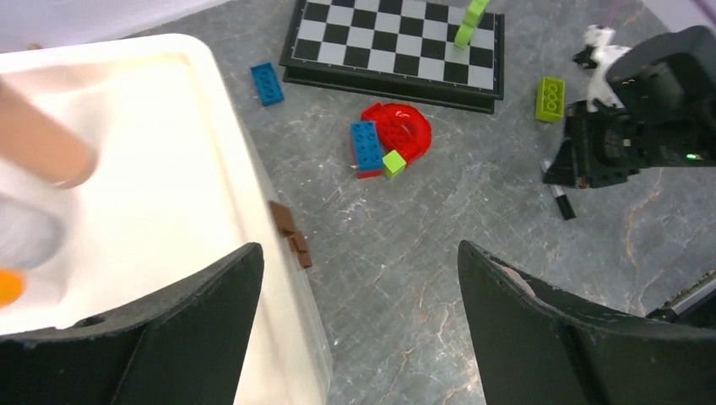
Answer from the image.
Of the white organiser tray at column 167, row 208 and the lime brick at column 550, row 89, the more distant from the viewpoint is the lime brick.
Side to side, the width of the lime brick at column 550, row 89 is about 40 mm.
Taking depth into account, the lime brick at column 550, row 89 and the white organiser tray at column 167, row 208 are 539 mm apart.
